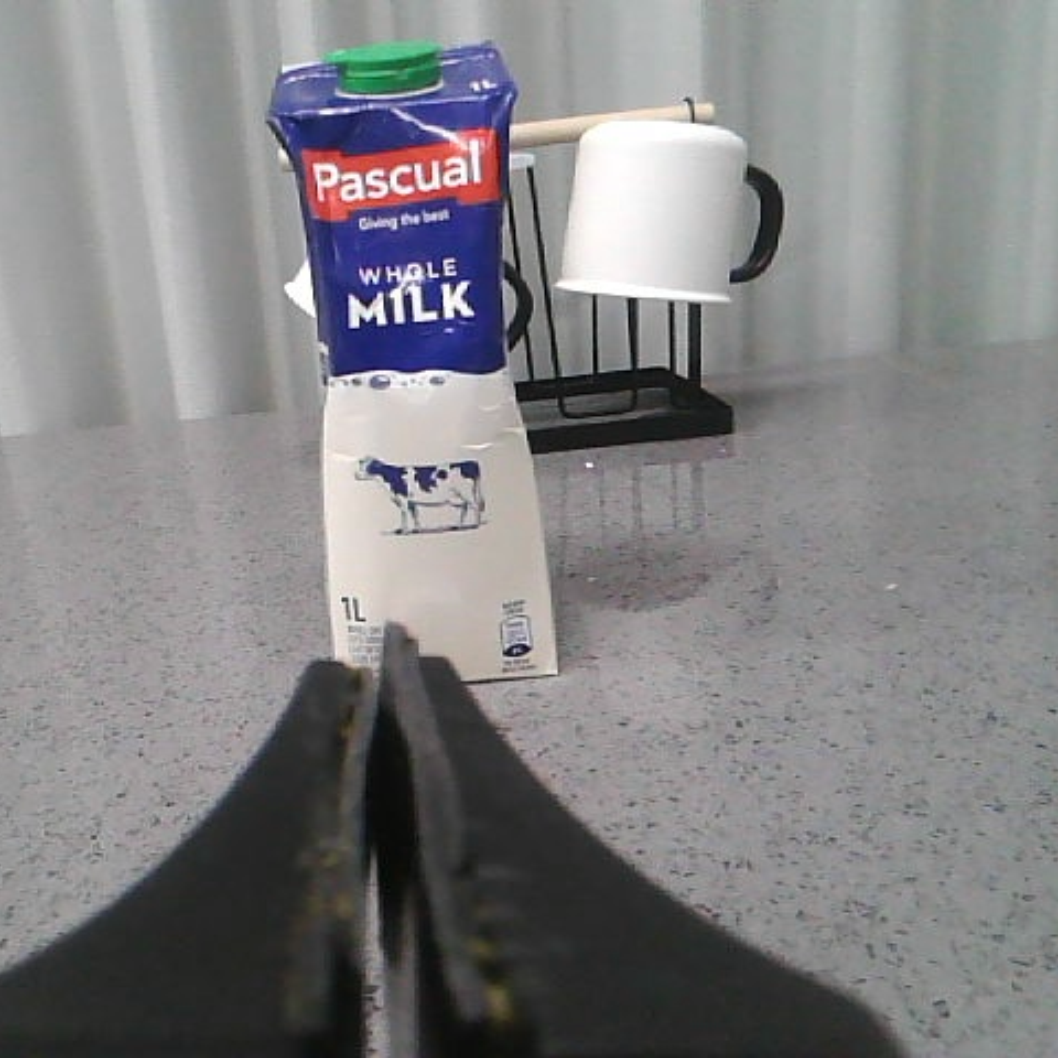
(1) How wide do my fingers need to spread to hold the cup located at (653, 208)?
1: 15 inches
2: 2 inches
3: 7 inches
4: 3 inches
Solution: 4
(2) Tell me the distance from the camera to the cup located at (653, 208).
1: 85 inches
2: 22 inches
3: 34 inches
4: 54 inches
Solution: 2
